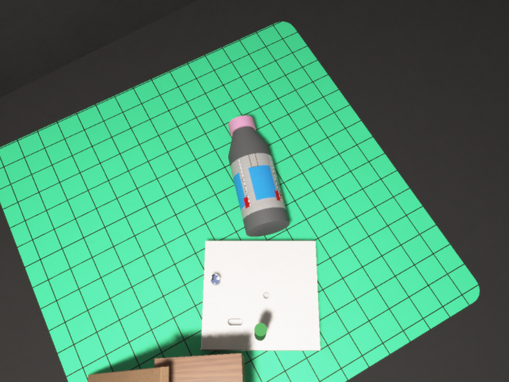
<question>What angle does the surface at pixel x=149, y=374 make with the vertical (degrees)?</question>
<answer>38°</answer>
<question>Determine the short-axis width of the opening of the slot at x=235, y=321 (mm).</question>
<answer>7 millimetres</answer>
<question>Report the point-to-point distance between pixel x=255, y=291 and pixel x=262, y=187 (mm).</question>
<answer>108 millimetres</answer>
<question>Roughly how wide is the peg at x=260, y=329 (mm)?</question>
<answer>11 millimetres</answer>
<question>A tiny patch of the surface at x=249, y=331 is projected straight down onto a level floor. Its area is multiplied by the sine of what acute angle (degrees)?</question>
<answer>90°</answer>
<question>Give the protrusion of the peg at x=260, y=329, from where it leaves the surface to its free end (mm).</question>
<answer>62 millimetres</answer>
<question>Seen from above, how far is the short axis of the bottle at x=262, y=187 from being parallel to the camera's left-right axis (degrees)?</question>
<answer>13°</answer>
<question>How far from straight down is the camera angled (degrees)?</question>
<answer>21°</answer>
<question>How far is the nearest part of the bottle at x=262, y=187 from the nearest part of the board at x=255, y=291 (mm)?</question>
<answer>5 millimetres</answer>
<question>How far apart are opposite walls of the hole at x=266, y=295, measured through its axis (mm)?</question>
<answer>7 millimetres</answer>
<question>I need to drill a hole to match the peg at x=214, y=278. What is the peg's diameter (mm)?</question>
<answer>10 millimetres</answer>
